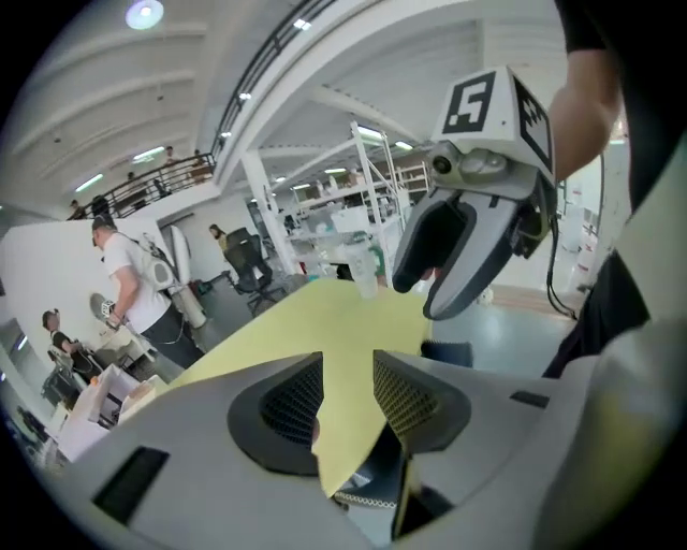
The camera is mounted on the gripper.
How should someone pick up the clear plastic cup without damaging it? Grip it gently around the sides so it doesn't get crushed or tip over.
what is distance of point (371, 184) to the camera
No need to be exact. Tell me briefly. Estimated at 134 centimetres.
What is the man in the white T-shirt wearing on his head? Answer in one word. Cap
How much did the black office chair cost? Can't tell from the photo.
